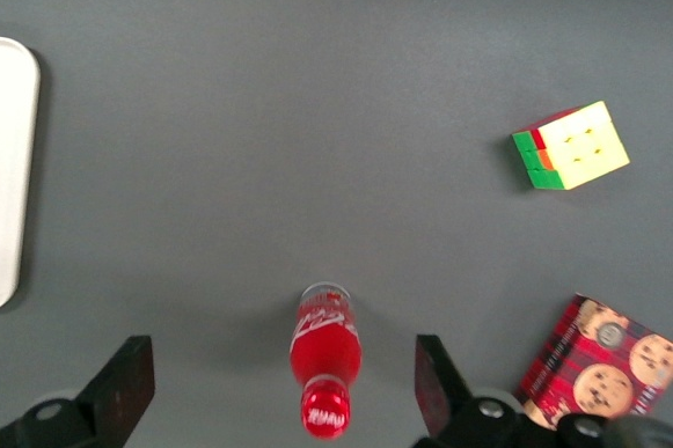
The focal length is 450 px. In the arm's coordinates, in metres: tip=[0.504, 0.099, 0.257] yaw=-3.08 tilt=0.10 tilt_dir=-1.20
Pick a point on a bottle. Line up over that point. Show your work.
Bottle: at (326, 357)
Where the gripper would land: (308, 237)
Offset right in the image: about 0.015 m
Offset up in the image: about -0.060 m
Image right, in the arm's axes = (cos(yaw), sin(yaw)) = (cos(-3.08), sin(-3.08)) = (-0.998, -0.062)
Image up, in the arm's axes = (-sin(yaw), cos(yaw)) = (0.062, -0.998)
Move = offset right * image right + offset up * image up = 0.015 * (-0.998, -0.062) + (-0.060) * (0.062, -0.998) = (-0.019, 0.059) m
Target = tip + move = (0.504, 0.099) + (-0.019, 0.059) = (0.485, 0.158) m
Distance to move = sqrt((-0.019)^2 + 0.059^2) = 0.062 m
Lined up before moving (within 0.02 m)? 0.062 >= 0.02, so no
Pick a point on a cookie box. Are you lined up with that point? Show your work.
Cookie box: at (594, 364)
Where the gripper would land: (308, 237)
Offset right in the image: about 0.249 m
Offset up in the image: about -0.111 m
Image right, in the arm's axes = (cos(yaw), sin(yaw)) = (cos(-3.08), sin(-3.08)) = (-0.998, -0.062)
Image up, in the arm's axes = (-sin(yaw), cos(yaw)) = (0.062, -0.998)
Move = offset right * image right + offset up * image up = 0.249 * (-0.998, -0.062) + (-0.111) * (0.062, -0.998) = (-0.255, 0.095) m
Target = tip + move = (0.504, 0.099) + (-0.255, 0.095) = (0.249, 0.194) m
Distance to move = sqrt((-0.255)^2 + 0.095^2) = 0.272 m
Lined up (within 0.02 m)? 0.272 >= 0.02, so no
